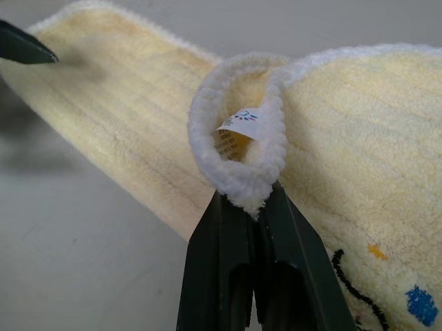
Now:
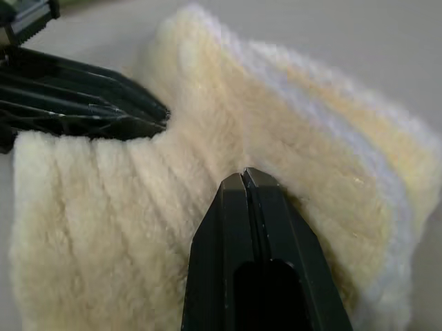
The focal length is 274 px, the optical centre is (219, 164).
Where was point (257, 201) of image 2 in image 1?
moved
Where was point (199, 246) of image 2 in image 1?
on the gripper
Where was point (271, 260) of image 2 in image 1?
on the gripper
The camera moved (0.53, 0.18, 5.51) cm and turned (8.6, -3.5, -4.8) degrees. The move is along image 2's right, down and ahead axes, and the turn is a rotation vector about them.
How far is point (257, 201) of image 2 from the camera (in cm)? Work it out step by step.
In image 1: it moved, so can't triangulate
Estimated depth ≈ 7.0 cm
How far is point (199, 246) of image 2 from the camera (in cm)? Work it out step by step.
In image 1: it moves with the camera, so can't triangulate
Estimated depth ≈ 6.3 cm
